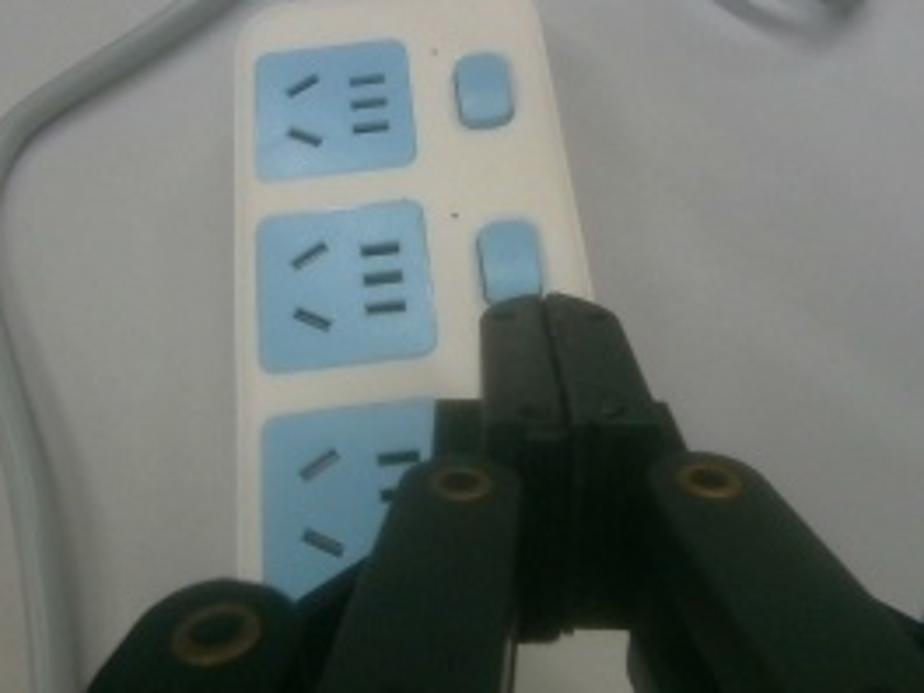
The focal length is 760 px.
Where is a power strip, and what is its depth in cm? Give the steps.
Position in the image: (337, 183)
Opposite edges: (236, 288), (589, 288)
Apparent span = 589 - 236 = 353 px
True span ≈ 7.0 cm
Depth = focal length × true span / apparent span = 760 × 7.0 / 353 = 15.1 cm
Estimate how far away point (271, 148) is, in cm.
16.1
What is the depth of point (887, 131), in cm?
19.4
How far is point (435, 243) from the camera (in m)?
0.152
